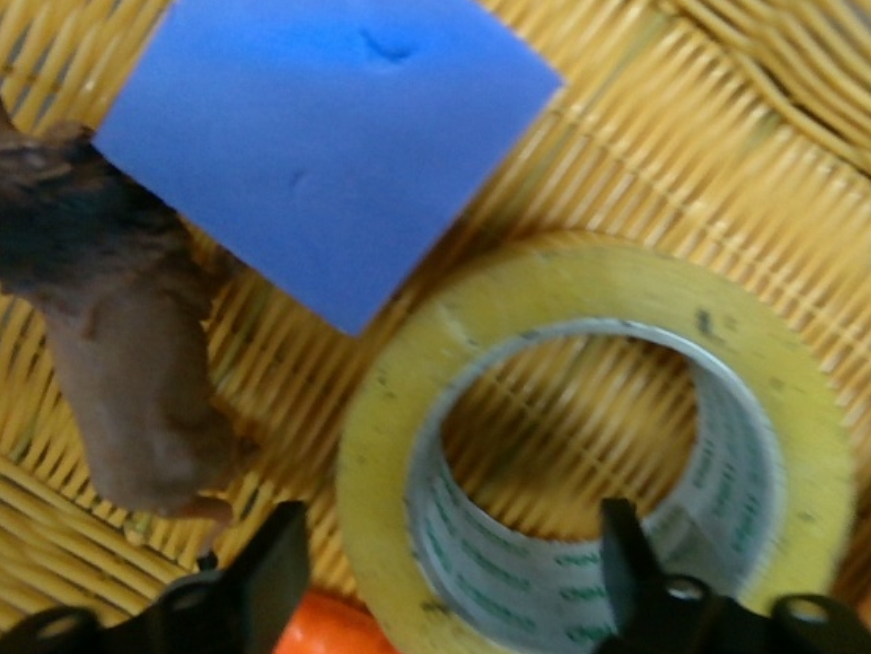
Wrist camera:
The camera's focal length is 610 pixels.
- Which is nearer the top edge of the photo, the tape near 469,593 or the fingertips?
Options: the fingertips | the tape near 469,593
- the fingertips
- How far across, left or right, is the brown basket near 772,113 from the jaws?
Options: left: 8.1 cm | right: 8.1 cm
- right: 8.1 cm
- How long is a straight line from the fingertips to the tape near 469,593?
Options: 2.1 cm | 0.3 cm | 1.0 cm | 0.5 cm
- 2.1 cm
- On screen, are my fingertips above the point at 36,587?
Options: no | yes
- yes
